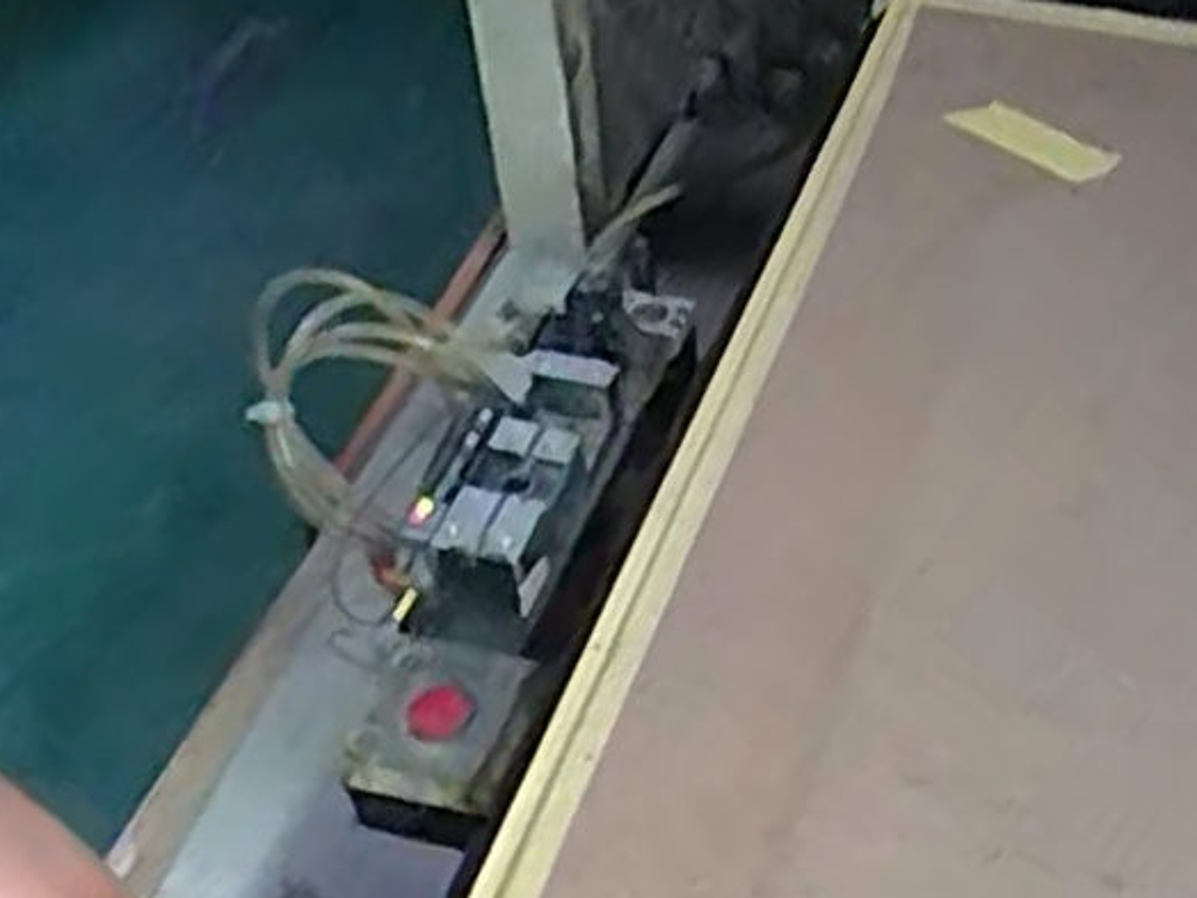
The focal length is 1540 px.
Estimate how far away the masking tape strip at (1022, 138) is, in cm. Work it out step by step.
Endpoints: (959, 109), (1106, 175)
Actual size ~ 5.2 cm
Size in pixels = sqrt((1106 - 959)**2 + (175 - 109)**2) = 161 px
Distance = focal length * actual size / size in pixels = 1540 * 5.2 / 161 = 49.7 cm
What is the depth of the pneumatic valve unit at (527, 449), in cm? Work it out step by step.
Endpoints: (639, 245), (409, 634)
Actual size ~ 13.1 cm
Size in pixels = sqrt((639 - 409)**2 + (634 - 245)**2) = 452 px
Distance = focal length * actual size / size in pixels = 1540 * 13.1 / 452 = 44.6 cm
